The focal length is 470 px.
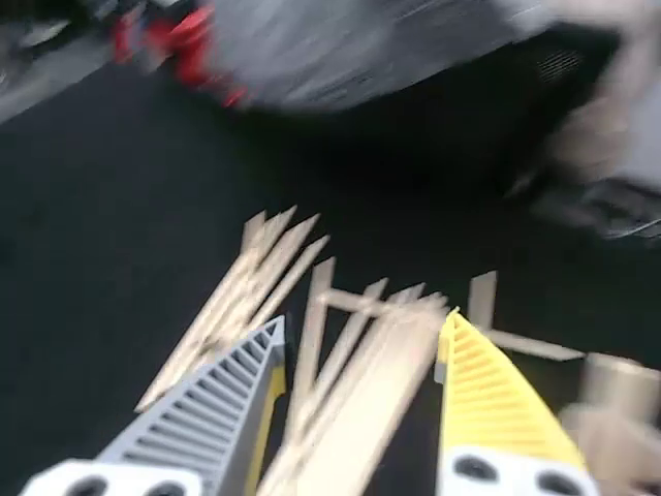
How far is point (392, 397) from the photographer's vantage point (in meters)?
0.30

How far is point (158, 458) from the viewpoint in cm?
7.8

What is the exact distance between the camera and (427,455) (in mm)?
284

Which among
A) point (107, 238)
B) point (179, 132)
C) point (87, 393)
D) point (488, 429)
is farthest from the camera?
point (179, 132)

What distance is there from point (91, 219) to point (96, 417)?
0.15m

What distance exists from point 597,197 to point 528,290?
0.14m

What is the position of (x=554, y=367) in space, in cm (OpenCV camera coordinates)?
(16.3, 8.7, 32.7)

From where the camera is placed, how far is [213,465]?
7.7cm

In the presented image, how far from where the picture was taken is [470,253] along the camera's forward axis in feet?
1.24

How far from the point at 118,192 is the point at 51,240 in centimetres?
6.1

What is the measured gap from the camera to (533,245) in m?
0.39

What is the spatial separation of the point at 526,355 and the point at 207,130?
1.051ft

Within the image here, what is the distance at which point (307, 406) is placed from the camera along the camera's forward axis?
291mm

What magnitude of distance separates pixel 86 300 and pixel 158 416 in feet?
0.87

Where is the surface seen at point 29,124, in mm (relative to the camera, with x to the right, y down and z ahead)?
(-251, -101, 408)

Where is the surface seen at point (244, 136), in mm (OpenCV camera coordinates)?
(-68, -95, 427)

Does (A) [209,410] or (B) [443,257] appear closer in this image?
(A) [209,410]

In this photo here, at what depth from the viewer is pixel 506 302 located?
13.92 inches

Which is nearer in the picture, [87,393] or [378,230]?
[87,393]

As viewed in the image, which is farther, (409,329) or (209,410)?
(409,329)

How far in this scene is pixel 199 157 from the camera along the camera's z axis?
1.336 ft

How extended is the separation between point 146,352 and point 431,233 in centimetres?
23.3

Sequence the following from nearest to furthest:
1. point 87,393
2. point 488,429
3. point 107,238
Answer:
point 488,429 → point 87,393 → point 107,238
